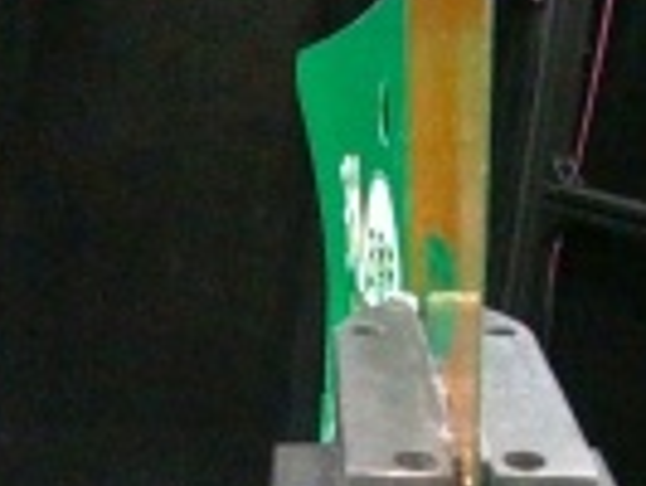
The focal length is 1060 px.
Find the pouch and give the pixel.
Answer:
(410, 138)

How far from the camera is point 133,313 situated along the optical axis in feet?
4.46

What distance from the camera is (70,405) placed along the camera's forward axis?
1.33 metres

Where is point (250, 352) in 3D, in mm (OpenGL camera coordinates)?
(-101, -154, -1468)

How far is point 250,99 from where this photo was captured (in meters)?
1.39

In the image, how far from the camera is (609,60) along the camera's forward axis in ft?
4.72

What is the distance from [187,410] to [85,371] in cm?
16.5

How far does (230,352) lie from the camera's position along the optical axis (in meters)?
1.45

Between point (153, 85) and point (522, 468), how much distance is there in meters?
1.27

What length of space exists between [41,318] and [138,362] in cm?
14.8

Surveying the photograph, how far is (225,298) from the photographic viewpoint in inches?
56.37

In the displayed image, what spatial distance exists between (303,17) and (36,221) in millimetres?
433

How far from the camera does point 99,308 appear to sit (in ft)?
4.36

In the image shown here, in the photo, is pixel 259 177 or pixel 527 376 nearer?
pixel 527 376

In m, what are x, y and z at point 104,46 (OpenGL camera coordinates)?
(-0.255, 0.227, -1.266)

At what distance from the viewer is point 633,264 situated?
1.41m
